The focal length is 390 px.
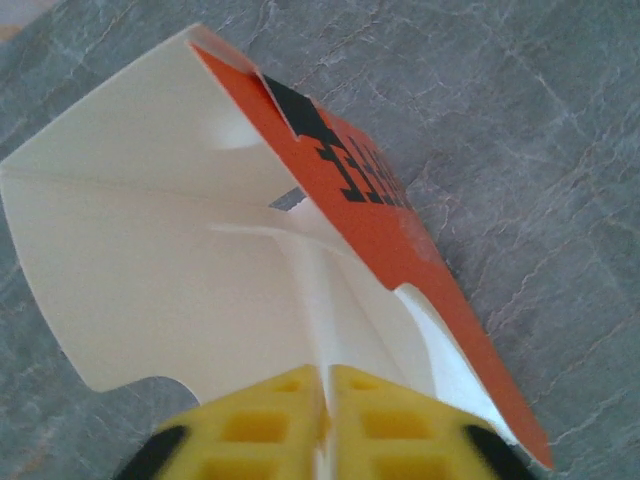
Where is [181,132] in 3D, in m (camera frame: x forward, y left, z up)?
(0.091, 0.033, 0.024)

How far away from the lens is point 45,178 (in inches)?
3.32

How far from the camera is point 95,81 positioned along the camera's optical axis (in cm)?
23.0

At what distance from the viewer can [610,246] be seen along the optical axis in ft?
0.513

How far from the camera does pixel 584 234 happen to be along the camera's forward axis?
159 mm

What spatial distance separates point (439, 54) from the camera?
0.589ft

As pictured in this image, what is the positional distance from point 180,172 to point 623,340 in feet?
0.573

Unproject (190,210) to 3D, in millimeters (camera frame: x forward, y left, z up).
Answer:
(126, 43, 8)

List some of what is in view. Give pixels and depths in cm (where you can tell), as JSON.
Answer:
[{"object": "white filter", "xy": [149, 261], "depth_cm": 10.3}, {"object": "orange box", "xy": [380, 220]}]

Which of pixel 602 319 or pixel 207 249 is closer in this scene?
pixel 207 249

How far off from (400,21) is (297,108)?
133mm

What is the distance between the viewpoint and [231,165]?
0.398 ft

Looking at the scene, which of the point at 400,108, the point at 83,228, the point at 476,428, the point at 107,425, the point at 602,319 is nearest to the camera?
the point at 476,428

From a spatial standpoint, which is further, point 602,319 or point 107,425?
point 107,425

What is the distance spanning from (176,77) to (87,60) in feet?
0.699

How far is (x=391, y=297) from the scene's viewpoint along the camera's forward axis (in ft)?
0.561

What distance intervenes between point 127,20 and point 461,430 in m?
0.268

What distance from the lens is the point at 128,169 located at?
0.317 feet
